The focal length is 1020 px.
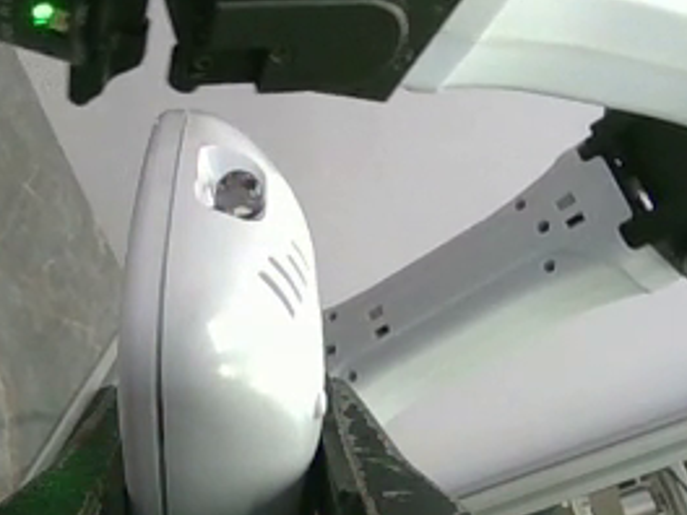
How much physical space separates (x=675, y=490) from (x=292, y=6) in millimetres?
959

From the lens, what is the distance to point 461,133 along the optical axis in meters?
0.836

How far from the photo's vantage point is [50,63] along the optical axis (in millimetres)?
792

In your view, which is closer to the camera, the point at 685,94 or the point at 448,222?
the point at 685,94

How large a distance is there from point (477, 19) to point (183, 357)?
0.216 m

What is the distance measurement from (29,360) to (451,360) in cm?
24.7

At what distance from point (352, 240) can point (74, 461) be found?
753mm

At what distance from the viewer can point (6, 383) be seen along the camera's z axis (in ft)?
1.772

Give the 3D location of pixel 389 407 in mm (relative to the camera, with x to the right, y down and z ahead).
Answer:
(22, 75, 515)

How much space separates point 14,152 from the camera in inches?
26.67

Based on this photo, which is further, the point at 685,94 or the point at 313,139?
the point at 313,139

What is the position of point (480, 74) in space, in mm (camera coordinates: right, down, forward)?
(40, -55, 310)

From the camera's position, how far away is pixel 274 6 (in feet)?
0.788

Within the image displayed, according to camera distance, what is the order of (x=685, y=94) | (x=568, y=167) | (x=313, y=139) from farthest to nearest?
(x=313, y=139)
(x=568, y=167)
(x=685, y=94)

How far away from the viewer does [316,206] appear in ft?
2.776

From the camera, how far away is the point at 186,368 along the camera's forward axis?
0.303ft

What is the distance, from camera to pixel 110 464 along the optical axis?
10.6 centimetres

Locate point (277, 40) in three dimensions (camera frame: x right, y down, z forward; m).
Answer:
(-0.017, -0.053, 0.249)

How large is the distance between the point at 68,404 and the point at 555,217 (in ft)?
1.041

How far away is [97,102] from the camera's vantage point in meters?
0.805

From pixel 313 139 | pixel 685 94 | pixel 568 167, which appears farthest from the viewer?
pixel 313 139

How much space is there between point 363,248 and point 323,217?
4.3cm
